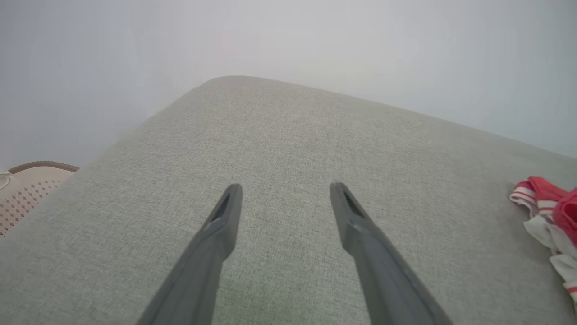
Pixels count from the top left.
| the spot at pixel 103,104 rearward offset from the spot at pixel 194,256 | 581mm. |
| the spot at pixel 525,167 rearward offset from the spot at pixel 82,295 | 154mm. |
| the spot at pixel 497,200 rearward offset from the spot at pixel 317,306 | 83mm. |
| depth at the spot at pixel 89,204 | 192mm. |
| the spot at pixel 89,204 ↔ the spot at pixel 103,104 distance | 618mm. |
